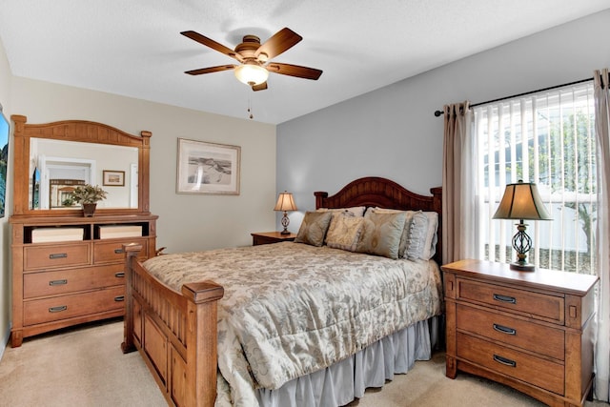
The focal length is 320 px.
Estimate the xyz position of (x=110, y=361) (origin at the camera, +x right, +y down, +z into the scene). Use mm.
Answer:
(-1554, 1262, 2521)

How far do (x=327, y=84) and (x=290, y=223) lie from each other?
2.22 metres

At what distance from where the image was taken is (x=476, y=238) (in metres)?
2.67

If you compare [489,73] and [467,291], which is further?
[489,73]

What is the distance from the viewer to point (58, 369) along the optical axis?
95.1 inches

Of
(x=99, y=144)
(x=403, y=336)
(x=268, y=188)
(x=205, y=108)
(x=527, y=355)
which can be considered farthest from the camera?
(x=268, y=188)

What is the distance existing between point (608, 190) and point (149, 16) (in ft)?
10.5

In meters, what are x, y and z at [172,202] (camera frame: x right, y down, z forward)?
(-1.73, -0.01, 4.14)

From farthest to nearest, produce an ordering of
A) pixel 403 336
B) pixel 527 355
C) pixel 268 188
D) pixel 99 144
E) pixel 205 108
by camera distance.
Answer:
pixel 268 188 > pixel 205 108 > pixel 99 144 > pixel 403 336 > pixel 527 355

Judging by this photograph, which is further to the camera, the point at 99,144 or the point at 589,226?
the point at 99,144

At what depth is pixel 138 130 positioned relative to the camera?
388cm

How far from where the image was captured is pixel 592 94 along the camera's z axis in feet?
7.06

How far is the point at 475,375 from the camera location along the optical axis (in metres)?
2.27

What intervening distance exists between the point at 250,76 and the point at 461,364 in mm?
2594

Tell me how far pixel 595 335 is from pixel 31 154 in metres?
5.02

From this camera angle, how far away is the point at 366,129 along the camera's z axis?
3723 mm

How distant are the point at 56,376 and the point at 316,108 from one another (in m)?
3.81

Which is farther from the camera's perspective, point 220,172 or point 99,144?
point 220,172

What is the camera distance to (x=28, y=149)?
3.19 metres

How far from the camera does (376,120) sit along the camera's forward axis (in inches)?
142

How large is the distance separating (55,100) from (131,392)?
305 centimetres

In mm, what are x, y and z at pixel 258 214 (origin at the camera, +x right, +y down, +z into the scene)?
(-727, 180, 4973)

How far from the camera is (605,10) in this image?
2.13 metres
